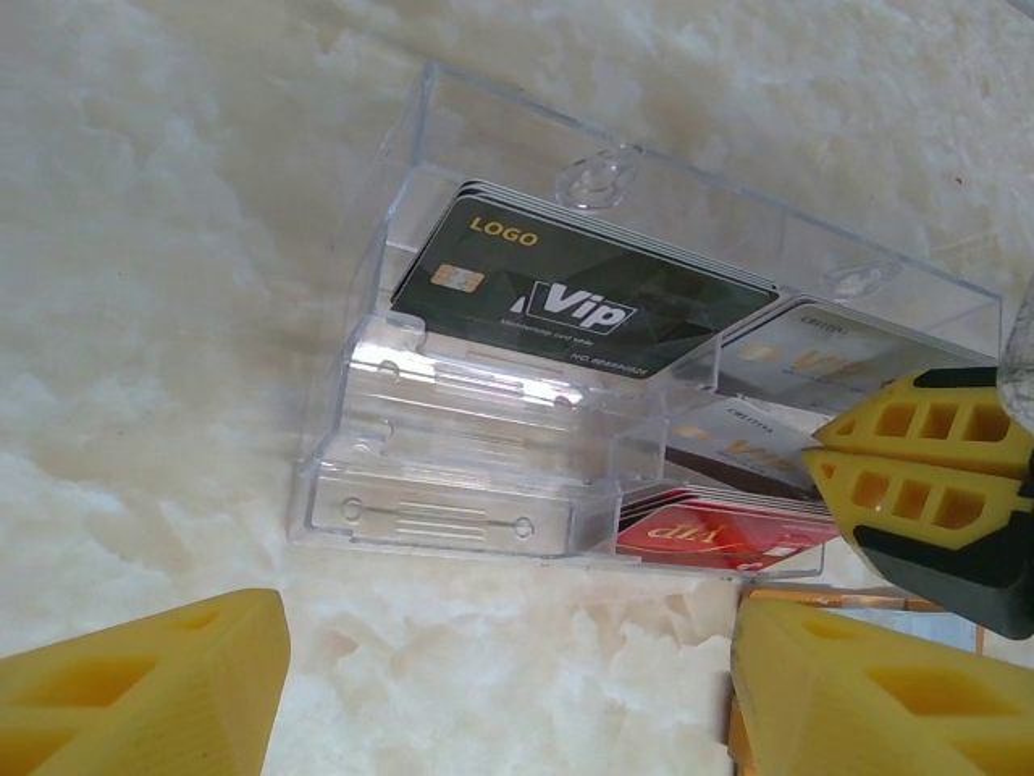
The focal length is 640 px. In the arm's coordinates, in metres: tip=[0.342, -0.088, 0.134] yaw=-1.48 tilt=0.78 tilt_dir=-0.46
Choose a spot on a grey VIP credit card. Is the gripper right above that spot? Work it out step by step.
Grey VIP credit card: at (511, 278)
Where the gripper would land: (333, 566)
Gap right in the image ≈ 0.022 m
Gap up in the image ≈ 0.072 m
Image right, in the arm's axes = (cos(yaw), sin(yaw)) = (cos(-1.48), sin(-1.48)) = (0.091, -0.996)
Image up, in the arm's axes = (-sin(yaw), cos(yaw)) = (0.996, 0.091)
Move = gap right * image right + gap up * image up = 0.022 * (0.091, -0.996) + 0.072 * (0.996, 0.091) = (0.074, -0.015) m
New position = tip + move = (0.342, -0.088) + (0.074, -0.015) = (0.416, -0.103) m
Length of the move = sqrt(0.074^2 + (-0.015)^2) = 0.076 m
Lined up (within 0.02 m)? 0.076 >= 0.02, so no
